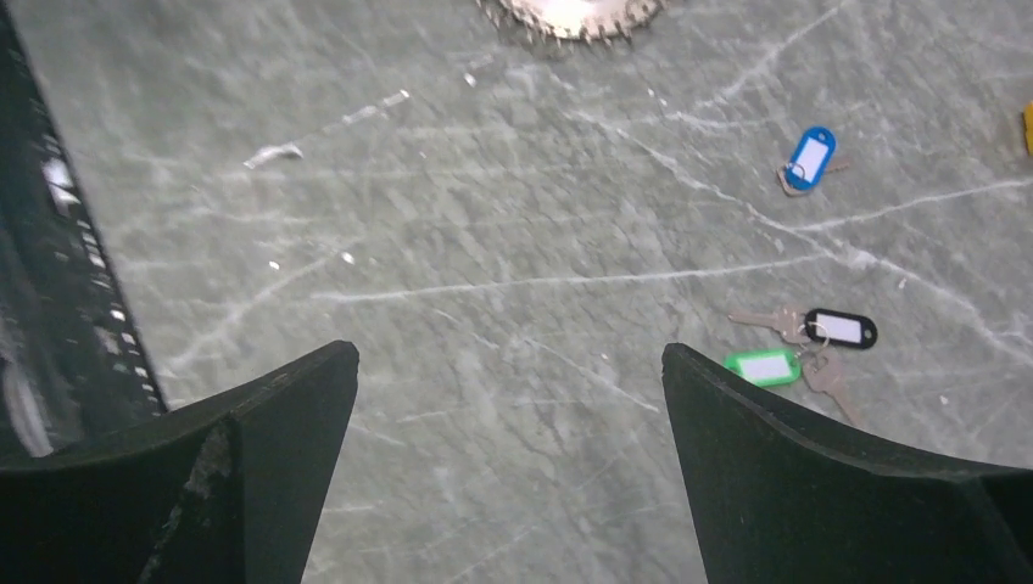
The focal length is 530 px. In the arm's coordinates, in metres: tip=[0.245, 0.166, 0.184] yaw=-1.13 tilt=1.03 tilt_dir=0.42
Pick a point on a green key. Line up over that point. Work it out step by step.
Green key: at (769, 368)
Spot straight below the gripper: (508, 366)
Gap right in the picture ≈ 0.161 m
Gap up in the picture ≈ 0.000 m
Picture right, in the arm's axes = (cos(yaw), sin(yaw)) = (cos(-1.13), sin(-1.13)) = (0.427, -0.904)
Picture up, in the arm's axes = (-sin(yaw), cos(yaw)) = (0.904, 0.427)
Move = gap right * picture right + gap up * picture up = 0.161 * (0.427, -0.904) + 0.000 * (0.904, 0.427) = (0.069, -0.146) m
Target = tip + move = (0.245, 0.166) + (0.069, -0.146) = (0.314, 0.020) m
Distance to move = sqrt(0.069^2 + (-0.146)^2) = 0.161 m
Lined up before moving (within 0.02 m)? 0.161 >= 0.02, so no
